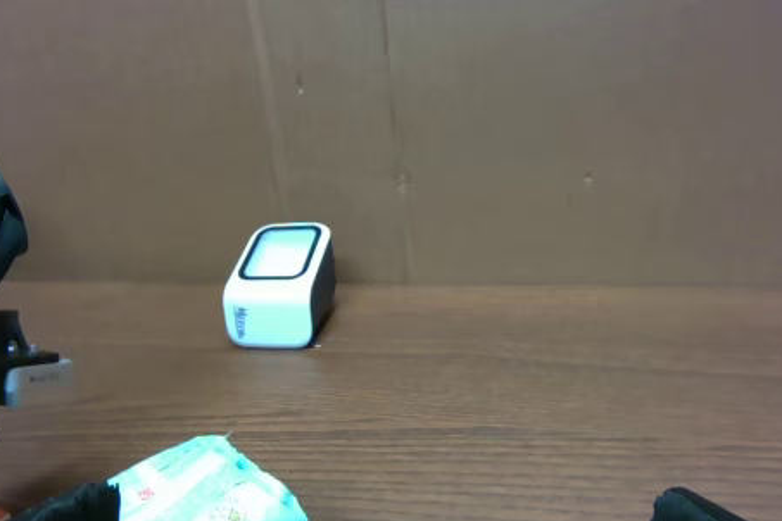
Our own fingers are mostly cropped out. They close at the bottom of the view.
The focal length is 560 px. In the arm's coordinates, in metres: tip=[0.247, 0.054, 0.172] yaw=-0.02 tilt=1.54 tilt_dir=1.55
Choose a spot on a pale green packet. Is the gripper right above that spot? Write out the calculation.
Pale green packet: pixel (211, 514)
Where the gripper would land: below the image
Gap right in the image ≈ -0.076 m
Gap up in the image ≈ 0.088 m
Image right, in the arm's axes = (cos(yaw), sin(yaw)) = (cos(-0.02), sin(-0.02)) = (1.000, -0.020)
Image up, in the arm's axes = (-sin(yaw), cos(yaw)) = (0.020, 1.000)
Move = gap right × image right + gap up × image up = -0.076 × (1.000, -0.020) + 0.088 × (0.020, 1.000) = (-0.074, 0.090) m
New position = tip + move = (0.247, 0.054) + (-0.074, 0.090) = (0.173, 0.144) m
Distance to move = √((-0.074)² + 0.090²) = 0.117 m
Lined up (within 0.02 m)? 0.117 ≥ 0.02, so no
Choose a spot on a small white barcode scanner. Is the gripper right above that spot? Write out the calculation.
Small white barcode scanner: pixel (280, 287)
Where the gripper would land: below the image
Gap right in the image ≈ -0.111 m
Gap up in the image ≈ 0.407 m
Image right, in the arm's axes = (cos(yaw), sin(yaw)) = (cos(-0.02), sin(-0.02)) = (1.000, -0.020)
Image up, in the arm's axes = (-sin(yaw), cos(yaw)) = (0.020, 1.000)
Move = gap right × image right + gap up × image up = -0.111 × (1.000, -0.020) + 0.407 × (0.020, 1.000) = (-0.103, 0.409) m
New position = tip + move = (0.247, 0.054) + (-0.103, 0.409) = (0.144, 0.463) m
Distance to move = √((-0.103)² + 0.409²) = 0.422 m
Lined up (within 0.02 m)? 0.422 ≥ 0.02, so no
